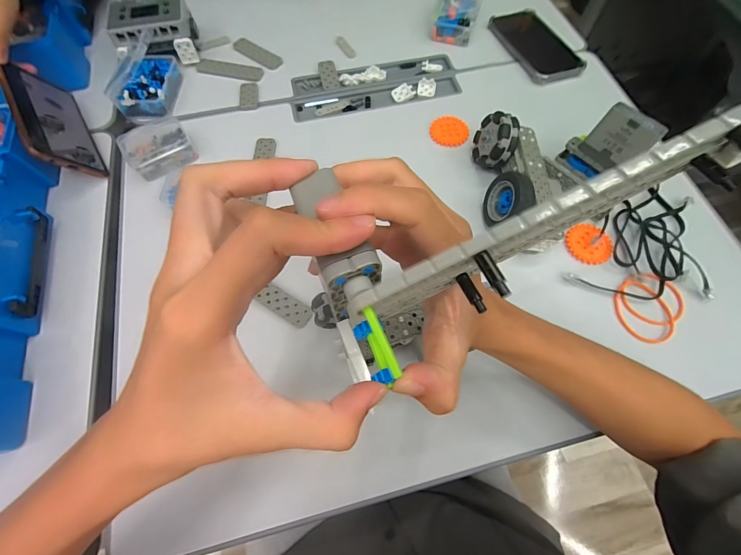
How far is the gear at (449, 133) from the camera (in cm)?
45.0
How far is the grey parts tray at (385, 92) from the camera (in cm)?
48.8
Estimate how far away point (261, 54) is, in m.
0.509
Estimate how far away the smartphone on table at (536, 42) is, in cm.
51.0
